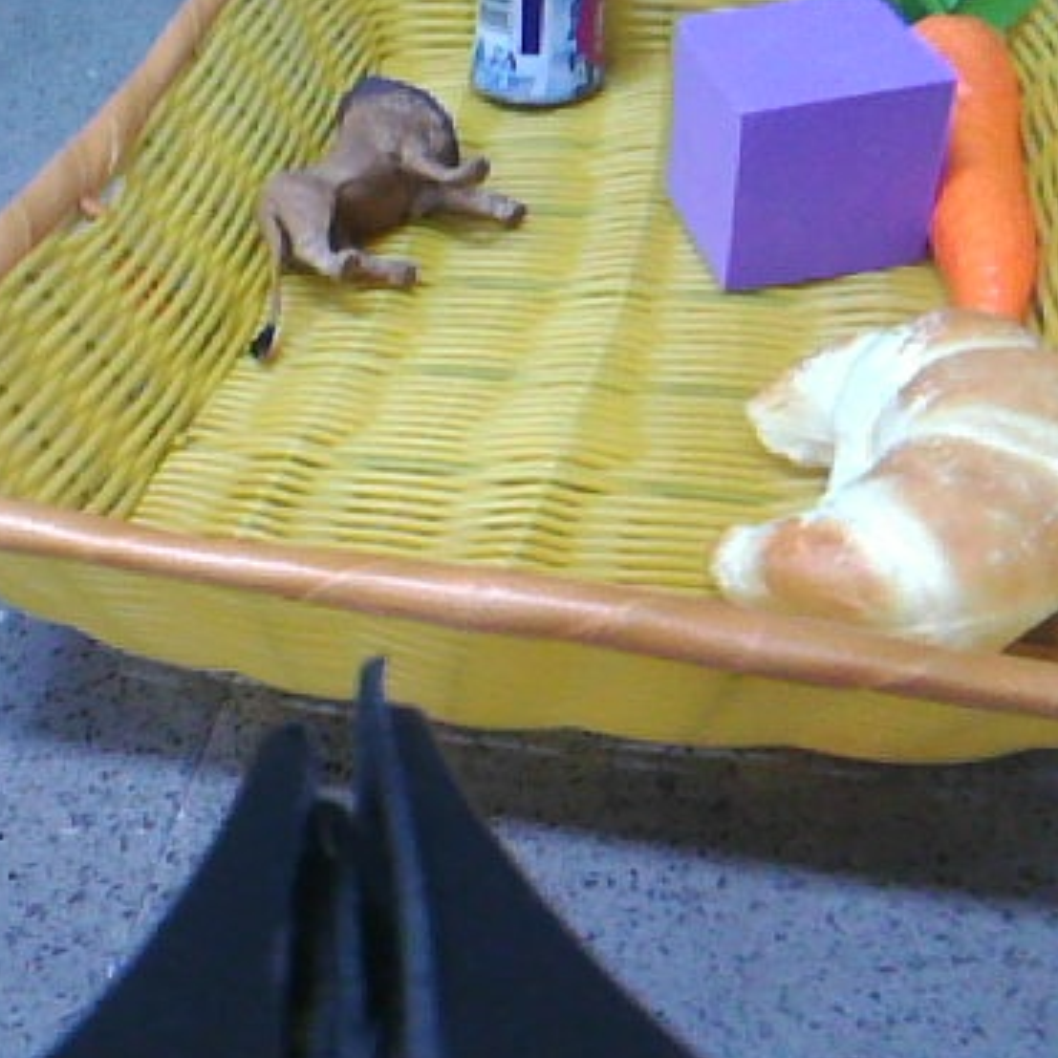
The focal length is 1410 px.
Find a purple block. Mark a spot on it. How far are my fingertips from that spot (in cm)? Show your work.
Where the fingertips would meet: pixel (356, 827), depth: about 11.7 cm
Purple block: pixel (809, 136), depth: about 38.1 cm
Forward = object depth - fingertip depth = 38.1 - 11.7 = 26.4 cm
Right of the fingertips: about 12.9 cm
Down from the fingertips: about -11.4 cm
Total distance = sqrt(forward^2 + right^2 + down^2) = sqrt(26.4^2 + 12.9^2 + (-11.4)^2) = 31.5 cm
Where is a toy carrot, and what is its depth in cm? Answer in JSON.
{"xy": [987, 161], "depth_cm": 40.4}
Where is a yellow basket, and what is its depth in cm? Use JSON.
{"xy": [359, 597], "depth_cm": 23.8}
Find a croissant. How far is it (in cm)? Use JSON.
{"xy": [947, 483], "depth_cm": 27.1}
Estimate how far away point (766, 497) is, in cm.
34.2
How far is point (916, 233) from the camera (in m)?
0.408
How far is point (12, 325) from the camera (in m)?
0.336
